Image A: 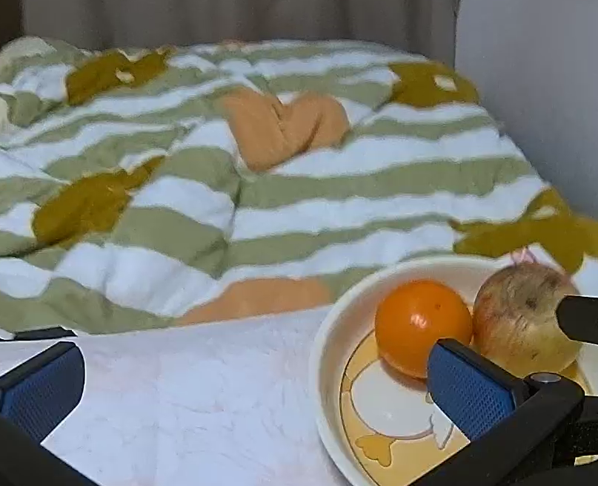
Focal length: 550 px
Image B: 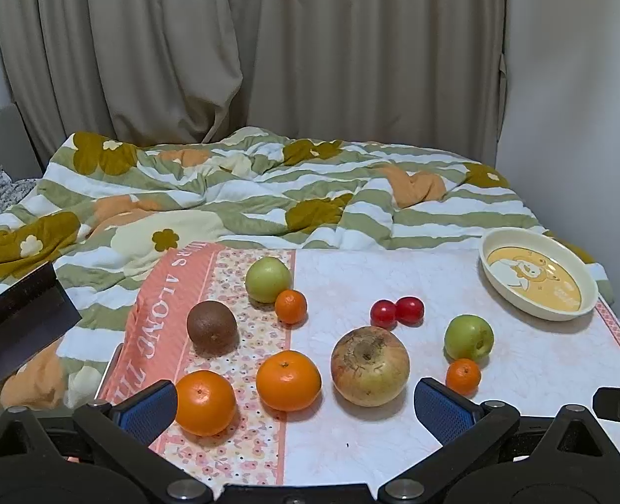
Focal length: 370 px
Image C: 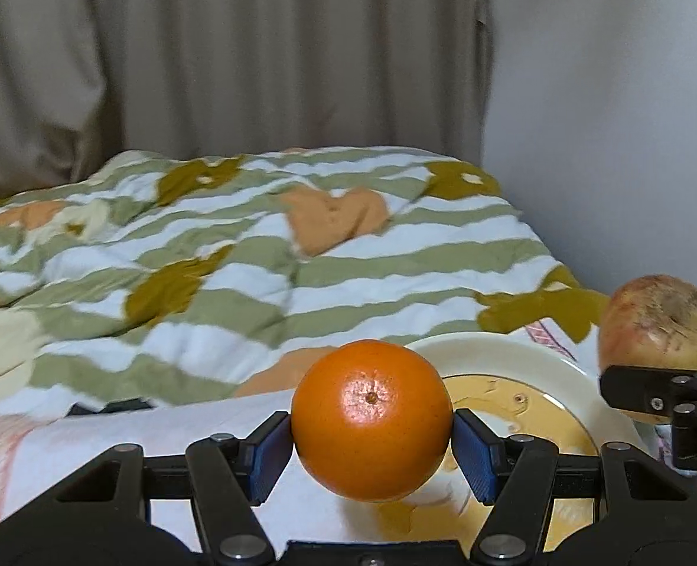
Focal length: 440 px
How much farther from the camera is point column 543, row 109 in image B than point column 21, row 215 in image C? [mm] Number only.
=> 242
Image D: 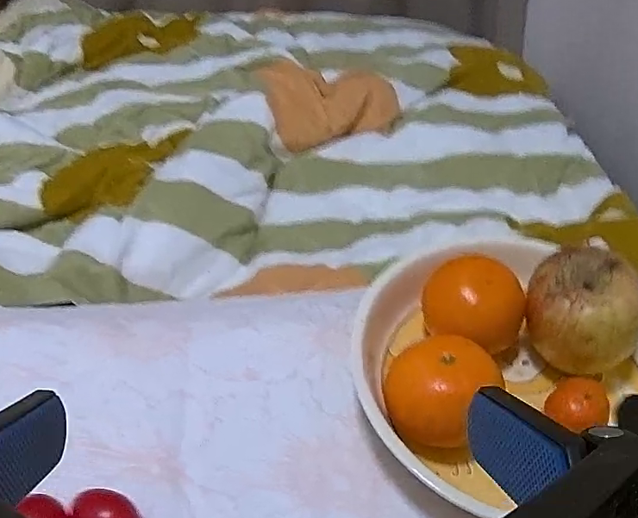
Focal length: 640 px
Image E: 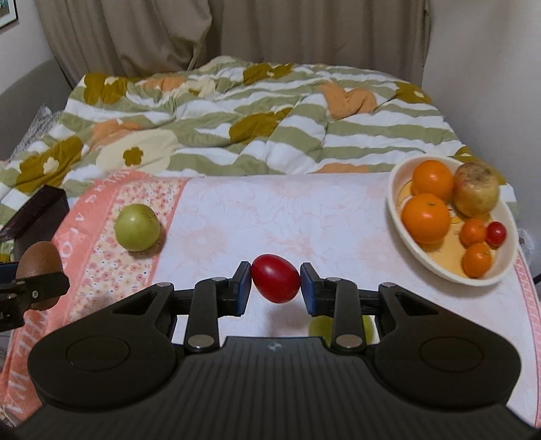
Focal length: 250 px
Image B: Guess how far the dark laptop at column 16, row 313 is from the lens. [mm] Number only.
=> 662
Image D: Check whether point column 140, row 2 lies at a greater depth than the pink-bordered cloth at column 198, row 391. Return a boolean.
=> true
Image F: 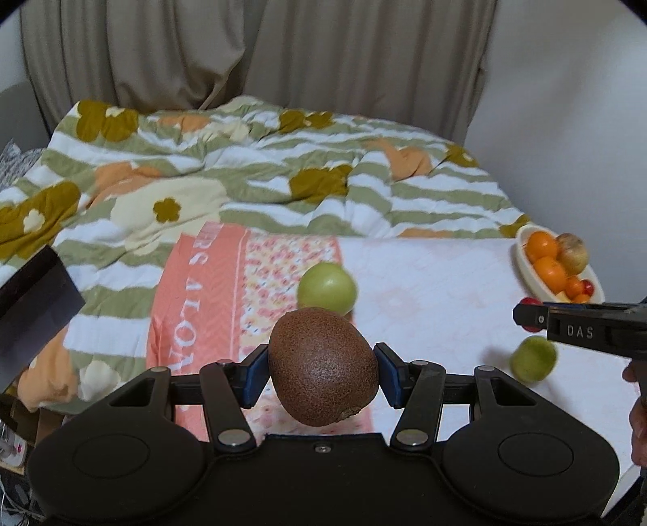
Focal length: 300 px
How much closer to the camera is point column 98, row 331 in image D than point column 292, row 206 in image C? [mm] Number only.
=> 466
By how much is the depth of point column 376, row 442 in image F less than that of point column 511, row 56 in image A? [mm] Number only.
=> 1010
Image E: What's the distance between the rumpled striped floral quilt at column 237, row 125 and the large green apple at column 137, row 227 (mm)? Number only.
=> 544
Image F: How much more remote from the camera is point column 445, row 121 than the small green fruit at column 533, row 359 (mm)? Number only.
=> 1076
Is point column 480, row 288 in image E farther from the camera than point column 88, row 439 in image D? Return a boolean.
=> false
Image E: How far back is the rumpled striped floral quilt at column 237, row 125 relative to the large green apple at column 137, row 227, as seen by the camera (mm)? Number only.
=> 475
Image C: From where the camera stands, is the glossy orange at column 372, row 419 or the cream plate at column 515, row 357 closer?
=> glossy orange
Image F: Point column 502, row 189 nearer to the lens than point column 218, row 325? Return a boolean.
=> false
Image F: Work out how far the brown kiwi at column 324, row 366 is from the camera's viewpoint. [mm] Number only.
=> 122
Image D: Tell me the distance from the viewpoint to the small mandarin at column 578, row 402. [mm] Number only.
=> 298
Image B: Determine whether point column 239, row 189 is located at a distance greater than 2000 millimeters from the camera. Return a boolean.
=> false
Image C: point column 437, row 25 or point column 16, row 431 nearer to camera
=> point column 16, row 431
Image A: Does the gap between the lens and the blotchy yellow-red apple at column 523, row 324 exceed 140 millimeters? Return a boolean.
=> true
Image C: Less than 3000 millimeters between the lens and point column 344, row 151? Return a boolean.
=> true
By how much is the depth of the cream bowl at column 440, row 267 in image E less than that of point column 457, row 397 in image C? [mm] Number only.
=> 99
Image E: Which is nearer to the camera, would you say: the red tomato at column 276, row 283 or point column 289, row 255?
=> red tomato at column 276, row 283
